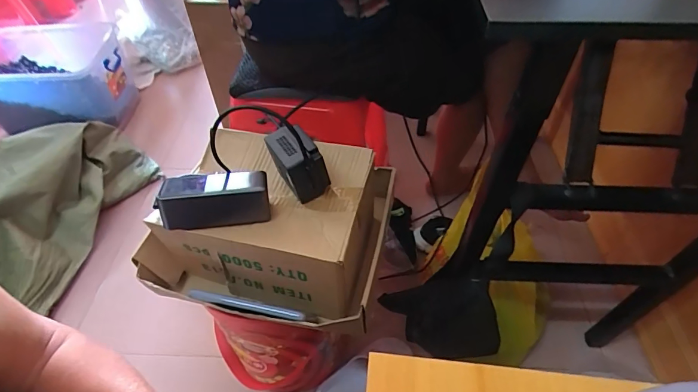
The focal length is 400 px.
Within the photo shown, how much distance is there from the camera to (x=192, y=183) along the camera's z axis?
0.490m

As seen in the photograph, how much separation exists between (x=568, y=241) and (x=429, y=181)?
0.408 m

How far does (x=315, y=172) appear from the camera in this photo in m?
0.495

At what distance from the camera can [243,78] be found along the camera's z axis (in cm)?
71.1

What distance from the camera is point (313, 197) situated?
525 millimetres

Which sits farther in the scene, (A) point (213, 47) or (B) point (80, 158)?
(B) point (80, 158)

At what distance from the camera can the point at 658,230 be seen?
976mm

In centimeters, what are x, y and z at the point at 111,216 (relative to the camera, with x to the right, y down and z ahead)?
(-64.0, 5.6, 108.4)

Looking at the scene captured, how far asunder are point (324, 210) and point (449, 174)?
0.727m

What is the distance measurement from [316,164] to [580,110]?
0.330 metres

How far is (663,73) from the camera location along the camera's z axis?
1.007 meters

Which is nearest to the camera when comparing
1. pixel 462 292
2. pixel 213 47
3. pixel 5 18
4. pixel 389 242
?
pixel 462 292

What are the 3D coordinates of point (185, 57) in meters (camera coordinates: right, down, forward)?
(-0.588, -0.498, 1.448)

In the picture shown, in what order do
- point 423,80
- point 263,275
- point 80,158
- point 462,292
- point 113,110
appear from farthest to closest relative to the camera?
point 113,110 > point 80,158 > point 423,80 > point 462,292 > point 263,275

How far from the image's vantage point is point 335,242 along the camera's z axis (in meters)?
0.471

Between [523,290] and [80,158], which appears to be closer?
[523,290]

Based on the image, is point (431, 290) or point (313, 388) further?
point (313, 388)

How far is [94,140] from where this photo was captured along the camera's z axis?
1.106 meters

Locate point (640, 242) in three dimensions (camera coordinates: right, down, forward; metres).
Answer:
(0.729, 0.116, 1.006)

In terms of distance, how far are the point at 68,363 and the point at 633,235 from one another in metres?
1.156

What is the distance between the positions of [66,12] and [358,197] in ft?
6.661

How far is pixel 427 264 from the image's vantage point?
976mm

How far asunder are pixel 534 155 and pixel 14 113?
5.273ft
